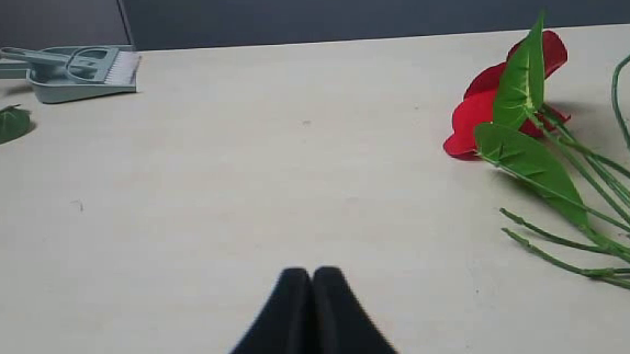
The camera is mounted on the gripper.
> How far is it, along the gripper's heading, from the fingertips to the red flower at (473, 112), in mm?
326 mm.
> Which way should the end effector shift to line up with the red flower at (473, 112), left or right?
Right.
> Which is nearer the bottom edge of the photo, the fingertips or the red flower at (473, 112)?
The fingertips.
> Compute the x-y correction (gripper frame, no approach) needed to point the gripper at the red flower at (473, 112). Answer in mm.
Right by 136 mm, down by 42 mm.
